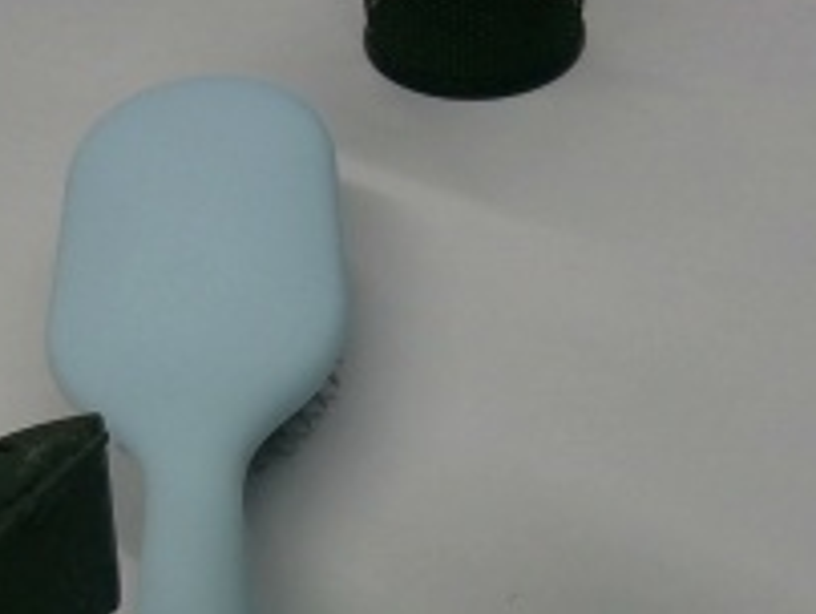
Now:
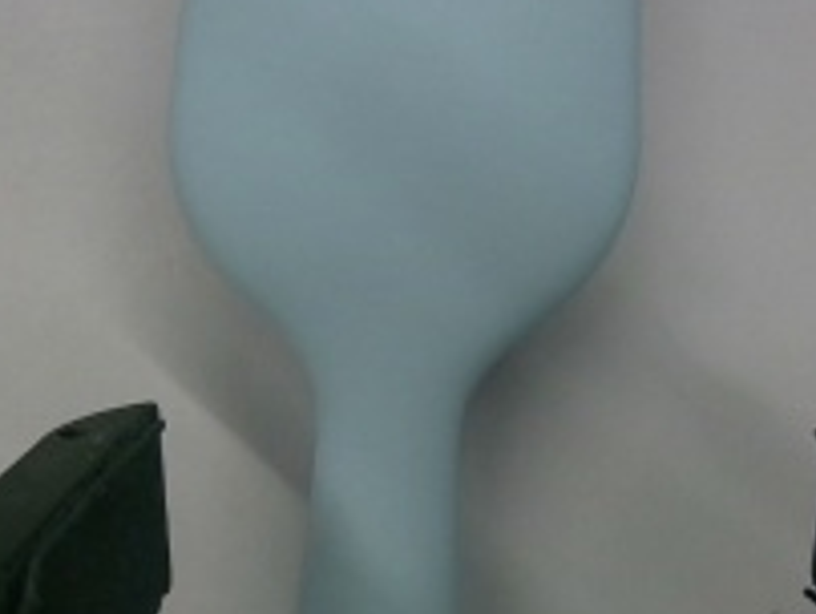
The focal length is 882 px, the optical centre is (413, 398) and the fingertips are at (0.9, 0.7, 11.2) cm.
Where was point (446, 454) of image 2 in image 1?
[231, 502]
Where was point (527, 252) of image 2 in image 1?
[275, 363]
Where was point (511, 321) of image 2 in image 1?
[272, 405]
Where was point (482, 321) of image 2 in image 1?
[250, 409]
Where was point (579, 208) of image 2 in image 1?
[311, 327]
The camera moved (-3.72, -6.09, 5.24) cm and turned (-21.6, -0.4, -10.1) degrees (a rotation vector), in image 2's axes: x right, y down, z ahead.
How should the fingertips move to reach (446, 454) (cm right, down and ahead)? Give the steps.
Same point in image 1: (231, 502)
Lens distortion: small
Without the rotation = (231, 502) rotated by (21.6, 0.4, 10.1) degrees = (246, 131)
Shift in y = 131 - 454 = -323 px
Pixels from centre = 131 - 398 = -267 px
Depth = (focal length * move down - pixels from centre * move ahead) / shift = (882 * (-6.09) - (-267) * 5.24) / (-323) = (-5371.38 - (-1399.08)) / (-323) = -3972.3 / (-323) = 12.3 cm
Right of the camera = (x - centre x) * depth / focal length = (446 - 413) * 12.3 / 882 = 0.5 cm
Down from the camera = (y - centre y) * depth / focal length = (454 - 398) * 12.3 / 882 = 0.8 cm
From the fingertips = (right, down, depth) - fingertips = (0.5, 0.8, 12.3) - (0.9, 0.7, 11.2) = (-0.4, 0.1, 1.1) cm
If I closed now, would that point be between the fingertips? maybe
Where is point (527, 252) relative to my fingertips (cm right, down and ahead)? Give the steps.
Same point in image 1: (275, 363)
Lens distortion: small
Without the rotation = (275, 363) rotated by (21.6, 0.4, 10.1) degrees = (309, -17)
Shift in y = -17 - 252 = -269 px
Pixels from centre = -17 - 398 = -415 px
Depth = (focal length * move down - pixels from centre * move ahead) / shift = (882 * (-6.09) - (-415) * 5.24) / (-269) = (-5371.38 - (-2174.6)) / (-269) = -3196.78 / (-269) = 11.9 cm
Right of the camera = (x - centre x) * depth / focal length = (527 - 413) * 11.9 / 882 = 1.5 cm
Down from the camera = (y - centre y) * depth / focal length = (252 - 398) * 11.9 / 882 = -2.0 cm
From the fingertips = (right, down, depth) - fingertips = (1.5, -2.0, 11.9) - (0.9, 0.7, 11.2) = (0.6, -2.7, 0.7) cm
If I closed now, would that point be between the fingertips? no
